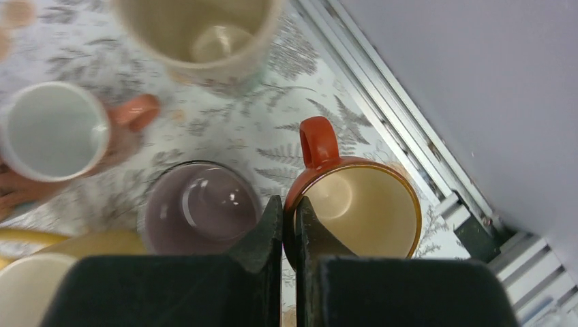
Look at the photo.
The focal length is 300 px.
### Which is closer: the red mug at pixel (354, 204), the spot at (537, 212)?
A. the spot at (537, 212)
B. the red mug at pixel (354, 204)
B. the red mug at pixel (354, 204)

